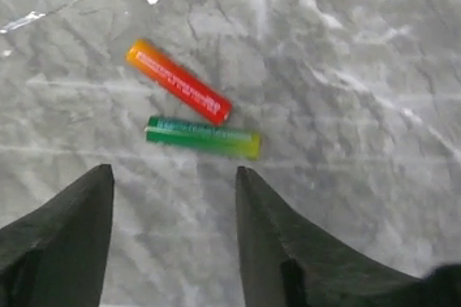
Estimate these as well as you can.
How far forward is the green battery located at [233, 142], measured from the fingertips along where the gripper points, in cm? Approximately 3.7cm.
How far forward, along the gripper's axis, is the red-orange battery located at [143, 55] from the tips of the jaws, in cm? Approximately 5.7cm.
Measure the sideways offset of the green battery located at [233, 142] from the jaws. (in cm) Right: 2.2cm.
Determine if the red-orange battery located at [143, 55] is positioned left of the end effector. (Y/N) Y.
